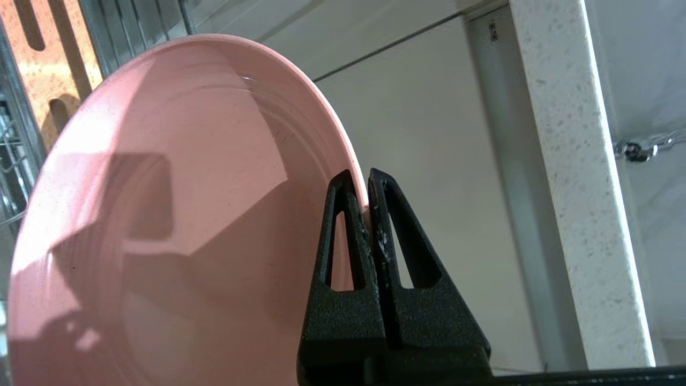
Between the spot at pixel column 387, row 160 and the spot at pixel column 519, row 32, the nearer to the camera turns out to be the spot at pixel column 519, row 32.
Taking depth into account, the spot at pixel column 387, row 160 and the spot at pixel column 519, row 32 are 16 centimetres apart.
